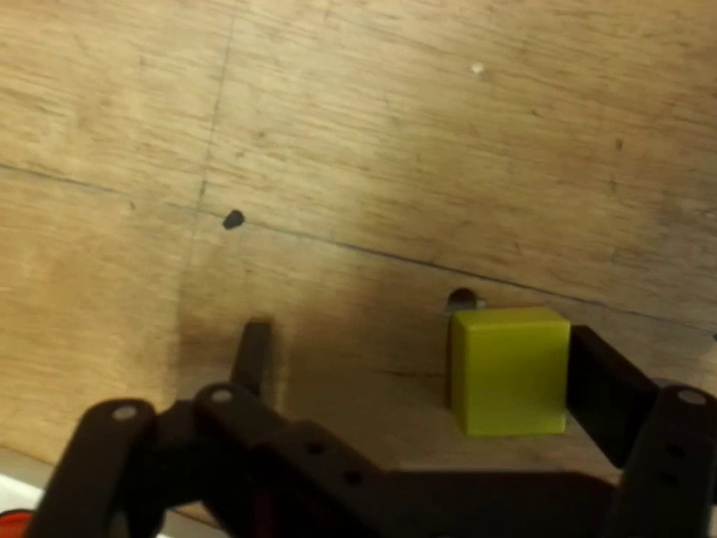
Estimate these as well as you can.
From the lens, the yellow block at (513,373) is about 14.9 centimetres away.
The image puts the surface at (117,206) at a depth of 14.7 centimetres.
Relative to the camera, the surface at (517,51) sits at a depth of 14.6 centimetres.
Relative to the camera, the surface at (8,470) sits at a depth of 15.4 centimetres.
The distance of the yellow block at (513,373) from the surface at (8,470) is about 14.8 centimetres.
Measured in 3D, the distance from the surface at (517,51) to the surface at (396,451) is 11.9 centimetres.
